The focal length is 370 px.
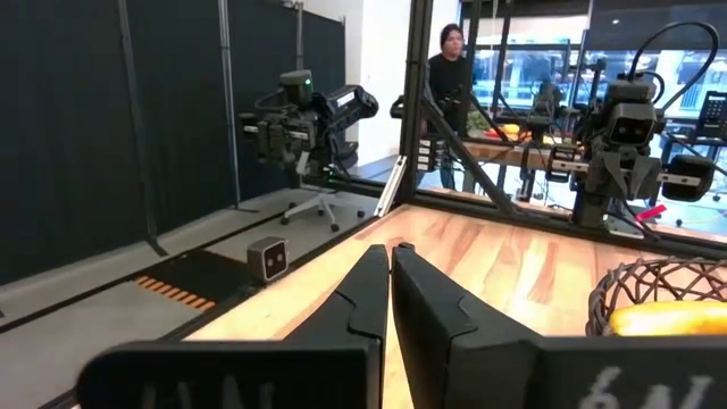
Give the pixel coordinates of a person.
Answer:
(446, 68)

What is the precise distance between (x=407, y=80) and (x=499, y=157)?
1.163 metres

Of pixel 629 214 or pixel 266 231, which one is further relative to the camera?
pixel 266 231

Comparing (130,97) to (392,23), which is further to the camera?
(392,23)

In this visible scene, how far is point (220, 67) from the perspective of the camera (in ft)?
10.693

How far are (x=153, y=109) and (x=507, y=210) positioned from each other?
291.1 centimetres

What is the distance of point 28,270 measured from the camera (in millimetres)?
2384

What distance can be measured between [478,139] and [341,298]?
2138 millimetres

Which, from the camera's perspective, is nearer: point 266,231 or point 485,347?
point 485,347

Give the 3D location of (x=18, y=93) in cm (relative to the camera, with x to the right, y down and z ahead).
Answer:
(-203.2, -65.1, 217.7)

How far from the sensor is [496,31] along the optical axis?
313.9 centimetres

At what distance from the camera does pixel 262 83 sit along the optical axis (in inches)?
143.77

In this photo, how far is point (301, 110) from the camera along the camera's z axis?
909mm

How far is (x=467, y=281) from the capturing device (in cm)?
52.0

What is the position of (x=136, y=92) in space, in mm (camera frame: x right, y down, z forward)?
(-1657, -818, 2707)

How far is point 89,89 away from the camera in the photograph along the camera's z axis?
2.468m

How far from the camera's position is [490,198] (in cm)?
77.8

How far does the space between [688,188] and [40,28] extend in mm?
3094
